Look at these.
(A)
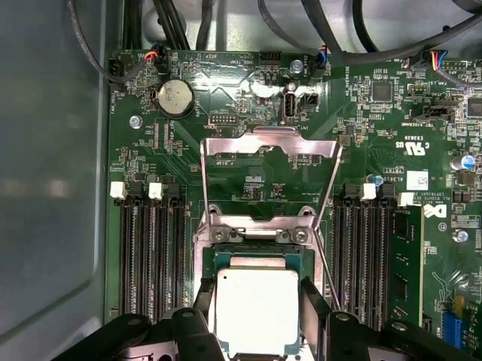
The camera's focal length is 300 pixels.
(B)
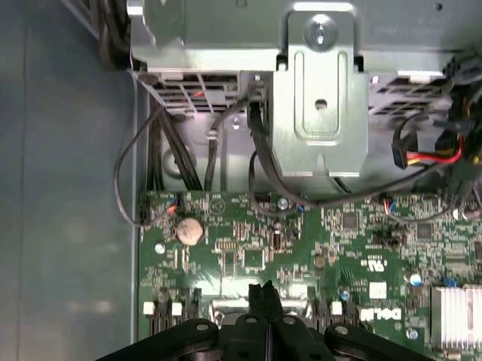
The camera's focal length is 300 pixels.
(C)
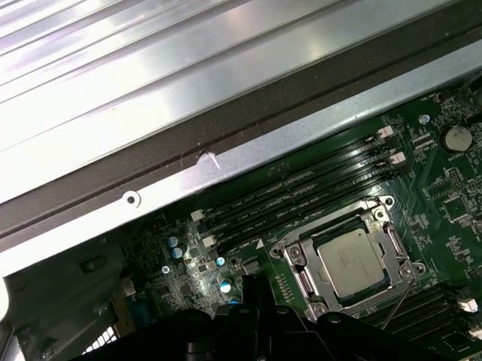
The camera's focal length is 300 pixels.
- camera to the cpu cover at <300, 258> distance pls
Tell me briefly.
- Around 22.1 cm.
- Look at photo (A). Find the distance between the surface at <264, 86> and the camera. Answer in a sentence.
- I'd say 17.7 cm.
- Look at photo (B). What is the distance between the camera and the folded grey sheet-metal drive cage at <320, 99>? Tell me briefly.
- Looks like 14.9 cm.
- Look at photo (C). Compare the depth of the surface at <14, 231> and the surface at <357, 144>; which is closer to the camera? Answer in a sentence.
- The surface at <14, 231> is closer to the camera.
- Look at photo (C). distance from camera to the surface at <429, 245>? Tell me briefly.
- Around 22.5 cm.
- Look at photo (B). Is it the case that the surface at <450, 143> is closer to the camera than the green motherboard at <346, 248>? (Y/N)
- Y
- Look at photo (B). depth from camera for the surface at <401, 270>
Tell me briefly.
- Estimated at 22.8 cm.
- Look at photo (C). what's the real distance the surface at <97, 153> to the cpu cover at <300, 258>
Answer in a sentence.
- My estimate is 19.1 cm.
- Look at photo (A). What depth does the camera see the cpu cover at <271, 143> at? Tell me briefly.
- 12.8 cm from the camera.
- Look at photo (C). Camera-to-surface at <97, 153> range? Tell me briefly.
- Looks like 25.8 cm.
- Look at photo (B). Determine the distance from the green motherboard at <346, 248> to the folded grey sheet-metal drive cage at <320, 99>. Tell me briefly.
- Close to 12.9 cm.
